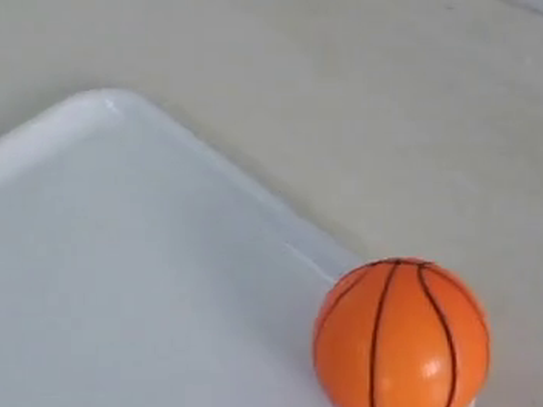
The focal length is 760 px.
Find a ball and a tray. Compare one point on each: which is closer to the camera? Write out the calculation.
Ball: at (401, 330), depth: about 21.9 cm
Tray: at (93, 292), depth: about 32.2 cm
Compare the depths: 21.9 < 32.2
Answer: ball
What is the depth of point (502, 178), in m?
0.344
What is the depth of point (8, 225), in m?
0.351
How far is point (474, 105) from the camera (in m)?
0.375
